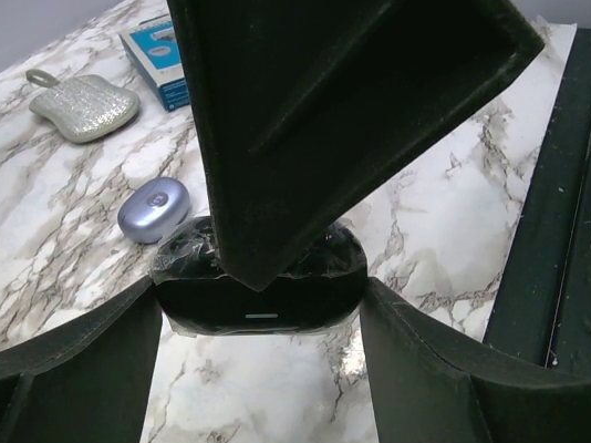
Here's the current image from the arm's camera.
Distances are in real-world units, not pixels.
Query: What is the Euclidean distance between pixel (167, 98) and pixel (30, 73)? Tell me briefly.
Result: The estimated distance from pixel (30, 73) to pixel (167, 98) is 19.8cm.
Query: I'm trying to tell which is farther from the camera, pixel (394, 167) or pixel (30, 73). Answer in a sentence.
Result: Between pixel (394, 167) and pixel (30, 73), the greater distance from the camera belongs to pixel (30, 73).
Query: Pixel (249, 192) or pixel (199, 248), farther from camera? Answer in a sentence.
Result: Of pixel (249, 192) and pixel (199, 248), the more distant from the viewpoint is pixel (199, 248).
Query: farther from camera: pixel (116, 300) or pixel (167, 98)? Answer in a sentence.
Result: Of the pair pixel (116, 300) and pixel (167, 98), the one farther out is pixel (167, 98).
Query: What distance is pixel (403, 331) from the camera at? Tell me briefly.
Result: The depth of pixel (403, 331) is 9.7cm.
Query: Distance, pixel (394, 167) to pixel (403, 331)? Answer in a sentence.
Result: A straight line from pixel (394, 167) to pixel (403, 331) would be 3.6cm long.
